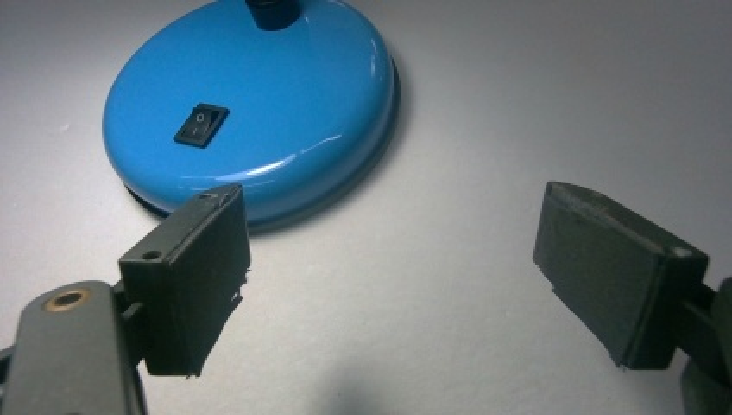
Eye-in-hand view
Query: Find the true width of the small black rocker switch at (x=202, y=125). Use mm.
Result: 20 millimeters
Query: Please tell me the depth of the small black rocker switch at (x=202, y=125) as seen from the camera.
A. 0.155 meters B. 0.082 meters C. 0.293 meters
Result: A
